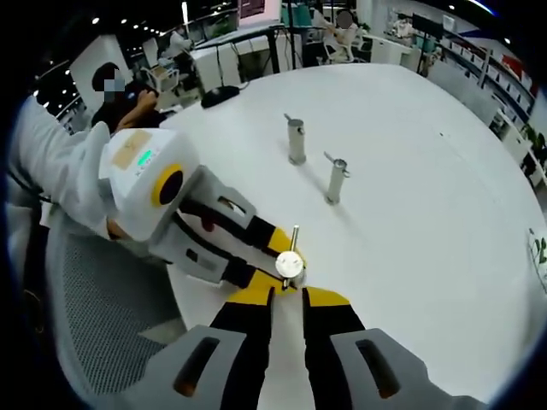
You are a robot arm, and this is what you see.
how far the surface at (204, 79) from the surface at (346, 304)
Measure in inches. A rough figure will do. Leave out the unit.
83
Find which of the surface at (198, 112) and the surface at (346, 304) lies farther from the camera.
surface at (198, 112)
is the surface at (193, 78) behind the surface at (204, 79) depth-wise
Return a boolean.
true
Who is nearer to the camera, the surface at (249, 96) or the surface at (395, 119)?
surface at (395, 119)
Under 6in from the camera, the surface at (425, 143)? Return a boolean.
false
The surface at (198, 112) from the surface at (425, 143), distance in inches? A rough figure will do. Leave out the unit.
21
